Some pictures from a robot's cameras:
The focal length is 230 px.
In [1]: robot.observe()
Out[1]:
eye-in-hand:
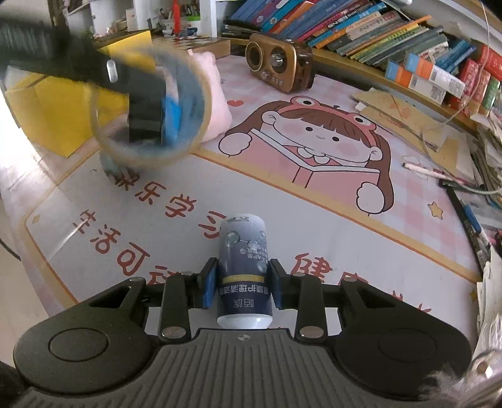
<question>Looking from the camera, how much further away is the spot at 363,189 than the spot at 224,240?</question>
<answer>~9.0 centimeters</answer>
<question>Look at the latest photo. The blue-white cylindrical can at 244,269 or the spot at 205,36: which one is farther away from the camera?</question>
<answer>The spot at 205,36</answer>
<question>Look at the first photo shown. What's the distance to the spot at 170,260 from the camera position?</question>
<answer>~17.0 centimeters</answer>
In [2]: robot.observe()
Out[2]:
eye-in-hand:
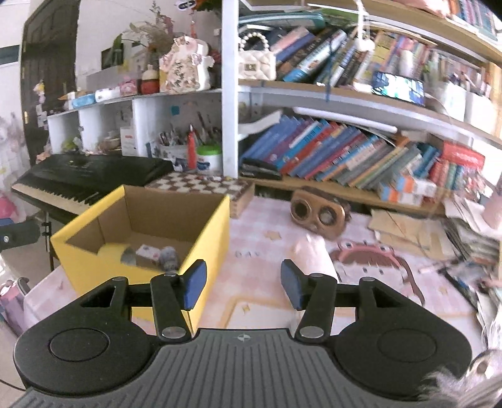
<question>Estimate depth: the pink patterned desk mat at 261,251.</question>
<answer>~45.5 centimeters</answer>
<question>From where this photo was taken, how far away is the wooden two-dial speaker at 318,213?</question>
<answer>~48.4 centimeters</answer>
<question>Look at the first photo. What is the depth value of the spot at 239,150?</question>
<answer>~25.2 centimeters</answer>
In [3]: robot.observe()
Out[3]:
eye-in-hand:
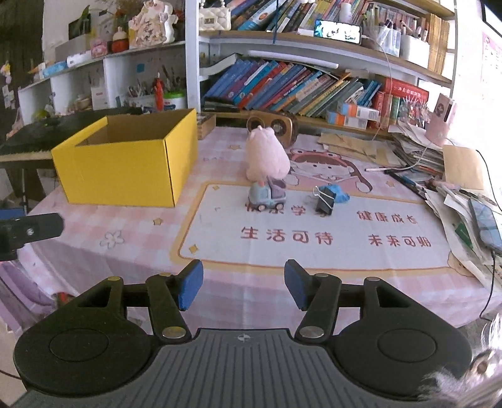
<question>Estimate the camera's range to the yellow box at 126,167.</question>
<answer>~32.5 centimeters</answer>
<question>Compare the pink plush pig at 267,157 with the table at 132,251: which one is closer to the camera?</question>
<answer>The table</answer>
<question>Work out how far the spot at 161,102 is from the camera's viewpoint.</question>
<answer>~73.7 centimeters</answer>
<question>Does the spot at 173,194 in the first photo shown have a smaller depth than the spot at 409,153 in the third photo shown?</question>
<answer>Yes</answer>
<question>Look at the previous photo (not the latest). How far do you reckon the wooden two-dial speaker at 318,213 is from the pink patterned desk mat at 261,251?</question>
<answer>~15.0 centimeters</answer>
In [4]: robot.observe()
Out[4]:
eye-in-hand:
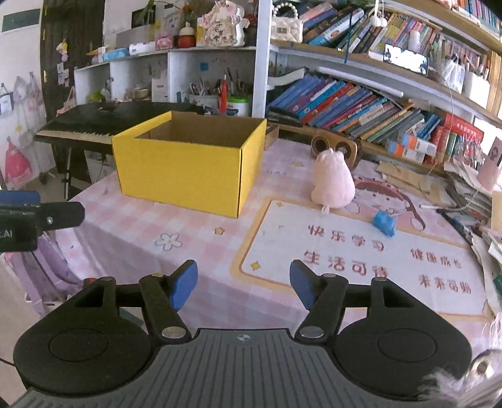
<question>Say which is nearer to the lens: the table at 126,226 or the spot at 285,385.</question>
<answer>The spot at 285,385</answer>
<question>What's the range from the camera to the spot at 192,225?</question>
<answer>~35.6 centimeters</answer>
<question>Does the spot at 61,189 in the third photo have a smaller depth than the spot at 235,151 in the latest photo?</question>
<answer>No</answer>
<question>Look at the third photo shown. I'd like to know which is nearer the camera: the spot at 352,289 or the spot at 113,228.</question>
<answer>The spot at 352,289</answer>
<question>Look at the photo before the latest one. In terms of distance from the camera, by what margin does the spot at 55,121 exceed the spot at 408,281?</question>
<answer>~51.4 centimeters</answer>
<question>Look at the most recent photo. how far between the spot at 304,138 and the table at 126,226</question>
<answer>~62.9 centimeters</answer>
